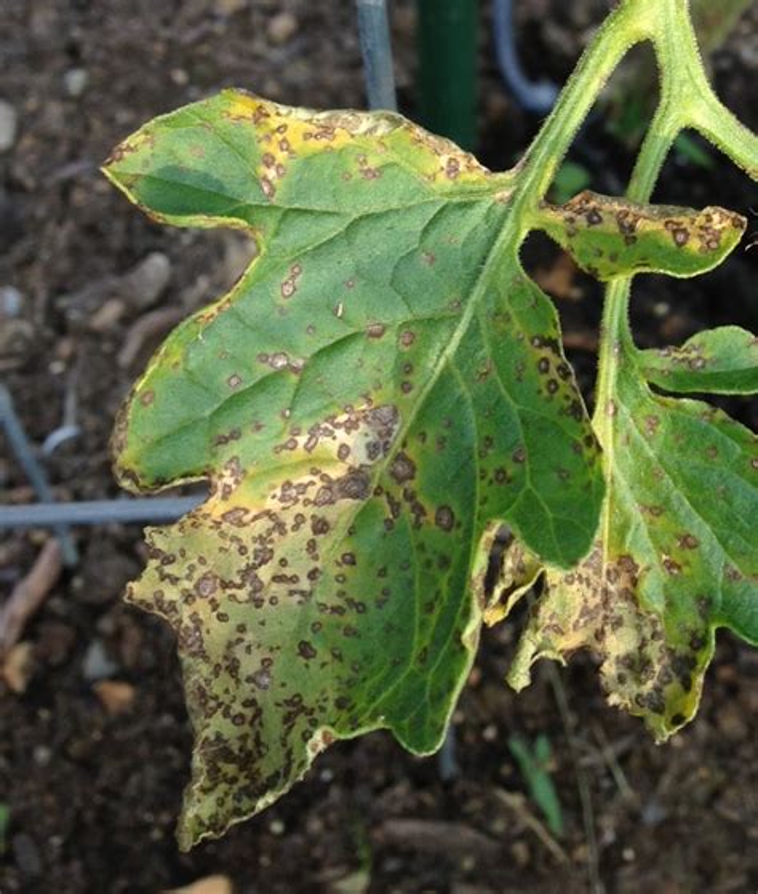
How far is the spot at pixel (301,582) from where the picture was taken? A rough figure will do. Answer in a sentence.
I'd estimate 287 mm.

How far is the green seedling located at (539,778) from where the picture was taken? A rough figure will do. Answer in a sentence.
I'd estimate 425 mm.

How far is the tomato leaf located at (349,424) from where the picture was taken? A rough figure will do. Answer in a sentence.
I'd estimate 288 mm.

